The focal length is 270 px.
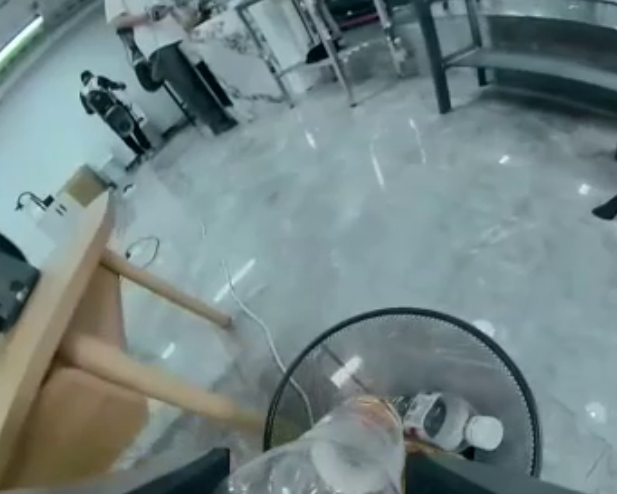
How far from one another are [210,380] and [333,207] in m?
0.627

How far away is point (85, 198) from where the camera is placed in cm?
366.7

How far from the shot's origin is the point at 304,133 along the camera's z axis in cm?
145.9

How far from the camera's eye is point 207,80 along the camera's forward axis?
2.124 meters

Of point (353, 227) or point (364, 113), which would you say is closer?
point (353, 227)

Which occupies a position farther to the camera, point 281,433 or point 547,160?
point 547,160

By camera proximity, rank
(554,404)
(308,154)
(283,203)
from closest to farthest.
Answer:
(554,404) < (283,203) < (308,154)

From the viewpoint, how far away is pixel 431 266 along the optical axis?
0.579 meters

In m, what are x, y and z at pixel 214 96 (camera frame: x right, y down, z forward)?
(-0.783, -1.301, 2.265)

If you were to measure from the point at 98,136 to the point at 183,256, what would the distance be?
178.76 inches

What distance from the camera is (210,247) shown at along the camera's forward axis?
3.510ft

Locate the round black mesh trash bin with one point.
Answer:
(482, 342)

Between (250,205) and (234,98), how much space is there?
4.447ft

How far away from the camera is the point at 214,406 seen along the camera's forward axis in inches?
11.96

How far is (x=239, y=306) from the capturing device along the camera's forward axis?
757mm

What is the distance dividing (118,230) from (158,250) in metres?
1.104

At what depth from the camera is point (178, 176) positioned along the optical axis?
2.111 m

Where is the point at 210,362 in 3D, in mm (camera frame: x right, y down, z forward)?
(-266, 297, 661)
